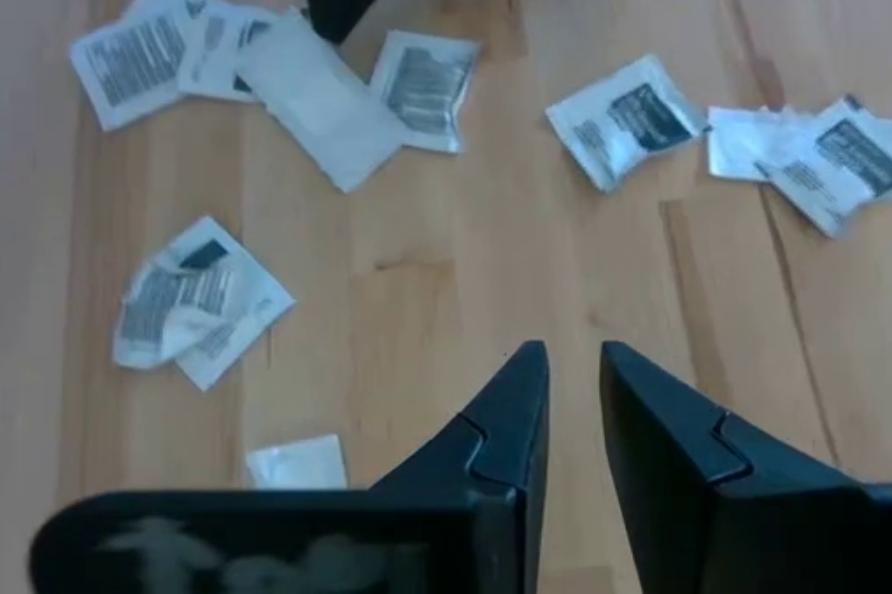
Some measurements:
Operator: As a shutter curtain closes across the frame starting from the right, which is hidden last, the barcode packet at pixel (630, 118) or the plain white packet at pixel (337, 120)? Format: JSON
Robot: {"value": "the plain white packet"}
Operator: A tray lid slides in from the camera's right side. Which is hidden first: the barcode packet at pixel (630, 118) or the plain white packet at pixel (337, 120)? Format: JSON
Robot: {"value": "the barcode packet"}
